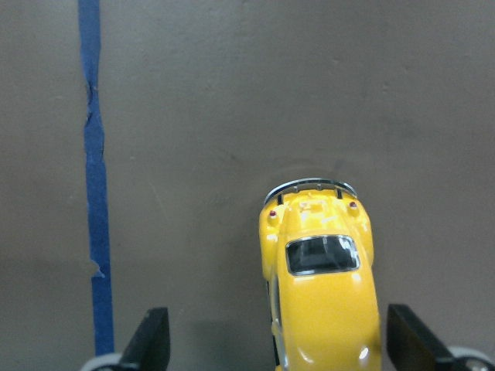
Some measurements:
Please give the horizontal and the vertical move that line up the jaws with the car seen at (x=315, y=227).
Answer:
About 1.4 centimetres to the right and 4.3 centimetres up.
